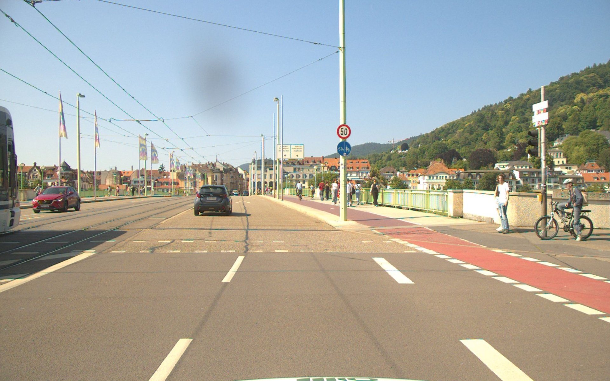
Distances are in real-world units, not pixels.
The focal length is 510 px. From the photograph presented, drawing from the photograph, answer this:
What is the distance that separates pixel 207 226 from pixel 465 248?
9138mm

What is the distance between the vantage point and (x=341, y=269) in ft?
30.5

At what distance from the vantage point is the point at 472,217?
20.1m

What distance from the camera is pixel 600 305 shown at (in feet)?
22.6

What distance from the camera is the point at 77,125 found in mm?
53738

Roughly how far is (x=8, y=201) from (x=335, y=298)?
1191 centimetres

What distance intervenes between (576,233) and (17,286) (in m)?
14.1

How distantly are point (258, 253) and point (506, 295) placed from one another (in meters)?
5.57

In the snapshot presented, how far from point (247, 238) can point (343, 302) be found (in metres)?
7.70

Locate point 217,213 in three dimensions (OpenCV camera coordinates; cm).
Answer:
(-463, 122, 2554)

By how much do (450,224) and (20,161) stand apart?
14.2 metres

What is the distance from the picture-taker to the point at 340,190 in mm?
34905

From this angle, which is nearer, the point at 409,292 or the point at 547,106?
the point at 409,292

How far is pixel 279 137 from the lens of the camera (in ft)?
187

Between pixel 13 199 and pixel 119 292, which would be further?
pixel 13 199

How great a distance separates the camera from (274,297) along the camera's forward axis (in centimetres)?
708

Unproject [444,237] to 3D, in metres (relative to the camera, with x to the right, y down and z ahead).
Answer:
(3.96, 1.39, 15.09)

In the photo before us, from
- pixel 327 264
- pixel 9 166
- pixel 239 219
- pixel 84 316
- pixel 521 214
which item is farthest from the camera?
pixel 239 219

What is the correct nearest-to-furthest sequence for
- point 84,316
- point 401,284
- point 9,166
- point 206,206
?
point 84,316
point 401,284
point 9,166
point 206,206

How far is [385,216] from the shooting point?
21.5 m

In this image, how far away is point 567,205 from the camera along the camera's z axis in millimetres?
14950

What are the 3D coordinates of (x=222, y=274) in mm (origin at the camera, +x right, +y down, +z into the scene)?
(-1478, 1399, 8682)

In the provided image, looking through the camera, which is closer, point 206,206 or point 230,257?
point 230,257
